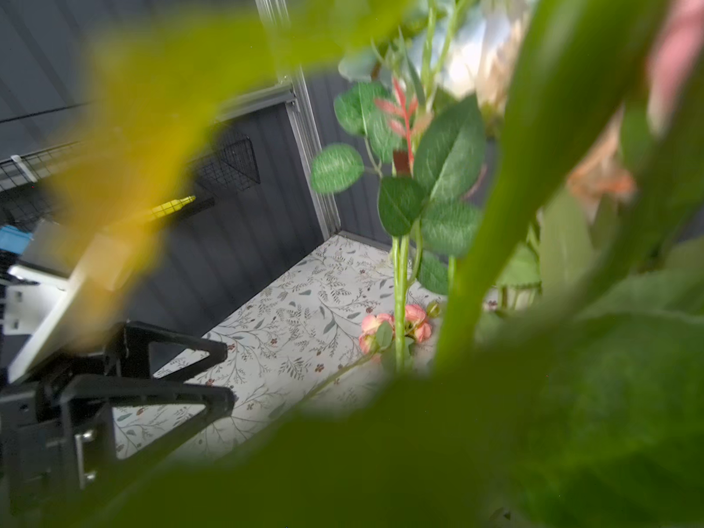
Determine how far the end effector tips are from the stem @ x=417, y=261. [inches] Don't use digits. Answer: four inches
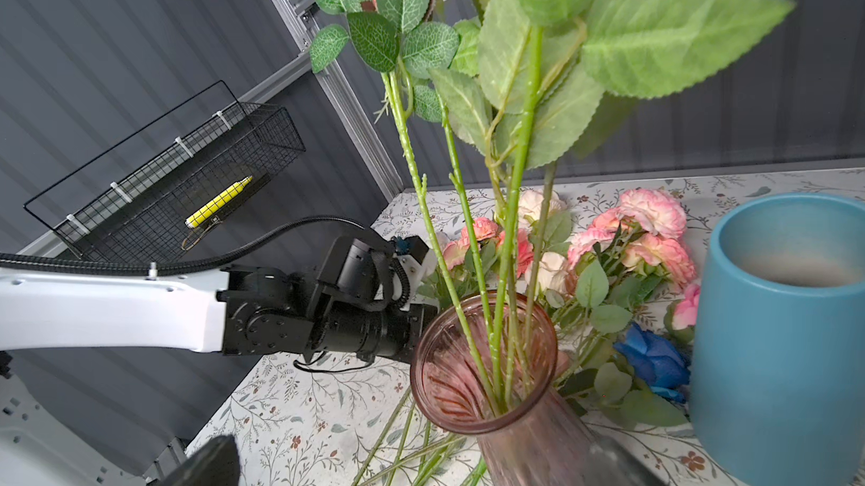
Determine how far the end effector tips are from the blue cylindrical pot @ x=809, y=257. [inches] Don't use digits. Answer: eleven inches
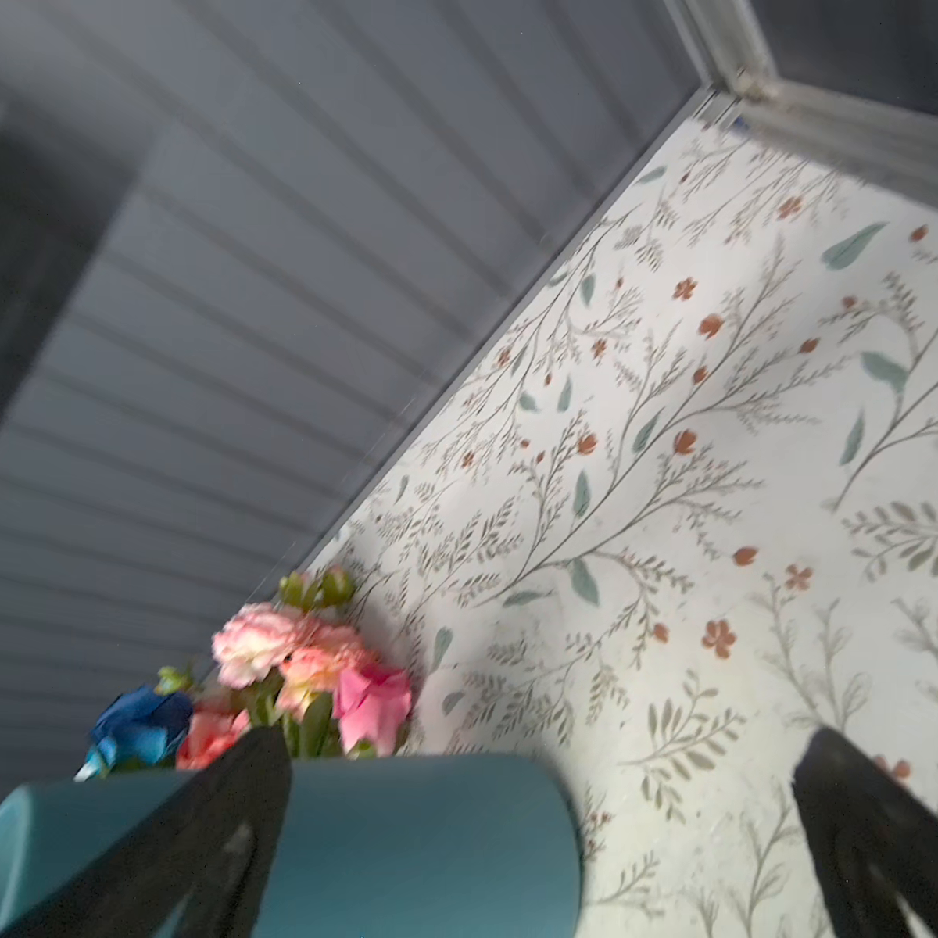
Determine how far the end effector tips are from the blue cylinder @ x=423, y=845. [inches] Don't use digits. Answer: six inches
